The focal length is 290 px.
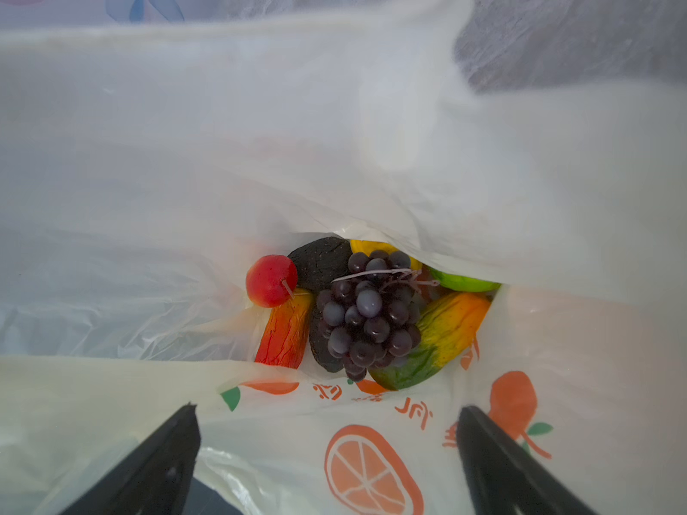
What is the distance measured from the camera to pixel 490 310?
0.227 meters

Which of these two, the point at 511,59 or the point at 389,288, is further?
the point at 511,59

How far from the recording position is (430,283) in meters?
0.258

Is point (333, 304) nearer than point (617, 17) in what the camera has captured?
Yes

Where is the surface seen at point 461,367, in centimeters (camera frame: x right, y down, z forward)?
(9.9, 8.7, 24.8)

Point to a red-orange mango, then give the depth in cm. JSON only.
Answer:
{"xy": [287, 331], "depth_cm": 29.5}

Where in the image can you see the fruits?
(378, 286)

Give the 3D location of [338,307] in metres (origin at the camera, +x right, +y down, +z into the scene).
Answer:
(-0.005, 0.036, 0.219)

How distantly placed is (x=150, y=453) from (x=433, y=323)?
0.737 ft

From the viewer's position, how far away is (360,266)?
0.233 metres

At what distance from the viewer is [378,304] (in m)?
0.200

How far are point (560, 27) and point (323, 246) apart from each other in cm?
27.9

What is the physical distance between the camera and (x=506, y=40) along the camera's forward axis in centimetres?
28.1

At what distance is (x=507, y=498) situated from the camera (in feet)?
0.245

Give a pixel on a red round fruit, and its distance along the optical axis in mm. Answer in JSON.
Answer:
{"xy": [270, 281], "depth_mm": 281}

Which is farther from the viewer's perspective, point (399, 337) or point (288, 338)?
point (288, 338)

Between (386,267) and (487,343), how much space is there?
90mm

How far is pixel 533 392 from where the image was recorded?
0.170m

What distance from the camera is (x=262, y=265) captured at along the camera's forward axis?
285 mm

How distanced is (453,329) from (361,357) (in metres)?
0.097
